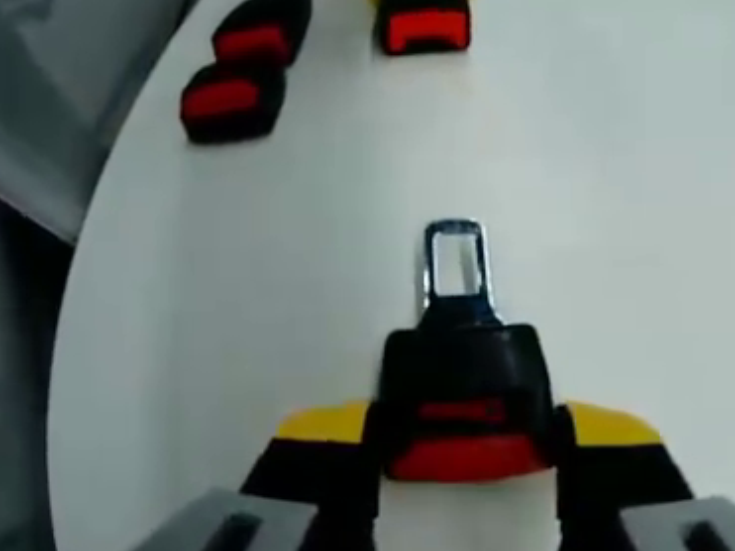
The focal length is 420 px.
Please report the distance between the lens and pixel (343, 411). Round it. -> 10 centimeters
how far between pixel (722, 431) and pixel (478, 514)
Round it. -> 10 centimeters
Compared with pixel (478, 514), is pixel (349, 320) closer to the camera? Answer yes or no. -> no
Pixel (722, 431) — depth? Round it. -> 11 centimeters
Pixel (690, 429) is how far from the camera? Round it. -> 11 centimeters
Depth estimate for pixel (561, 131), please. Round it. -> 17 centimeters
